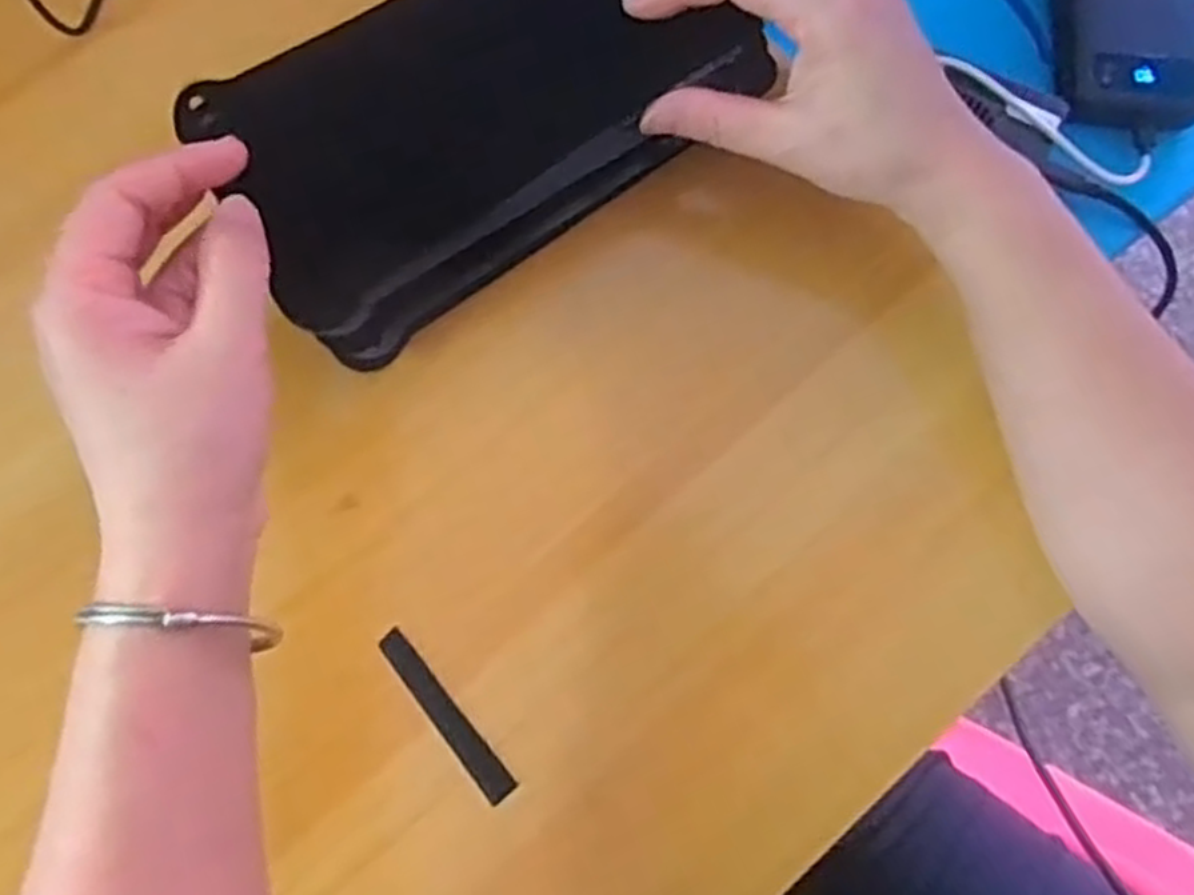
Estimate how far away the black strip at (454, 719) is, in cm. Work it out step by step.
Opposite edges: (382, 636), (508, 798)
Actual span ≈ 7.5 cm
Span in the image = sqrt((508 - 382)^2 + (798 - 636)^2) = 205 px
Focal length ≈ 980 px
Depth = focal length * actual span / span in the image = 980 * 7.5 / 205 = 35.9 cm
